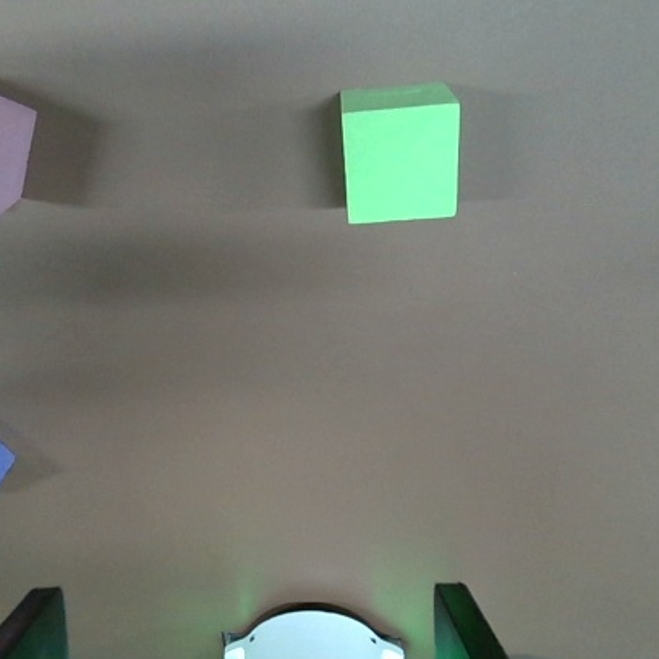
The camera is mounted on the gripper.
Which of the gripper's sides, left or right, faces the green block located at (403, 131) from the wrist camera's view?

right

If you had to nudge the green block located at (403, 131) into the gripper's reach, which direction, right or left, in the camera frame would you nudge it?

left

